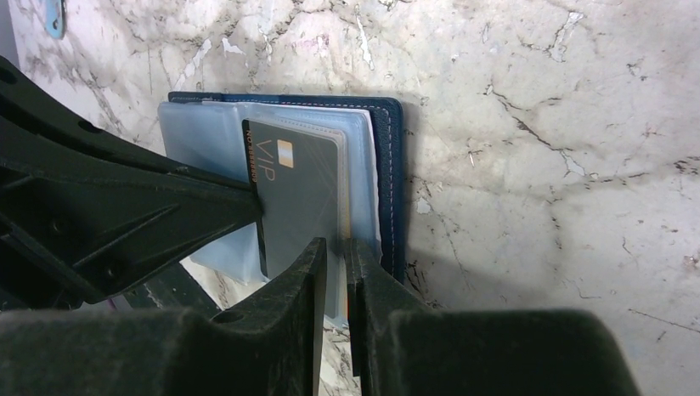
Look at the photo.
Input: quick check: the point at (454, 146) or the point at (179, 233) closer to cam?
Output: the point at (454, 146)
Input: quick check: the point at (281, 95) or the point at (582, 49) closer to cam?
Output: the point at (582, 49)
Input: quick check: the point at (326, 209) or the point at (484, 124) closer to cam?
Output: the point at (484, 124)
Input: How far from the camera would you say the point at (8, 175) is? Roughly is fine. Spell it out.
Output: thirteen centimetres
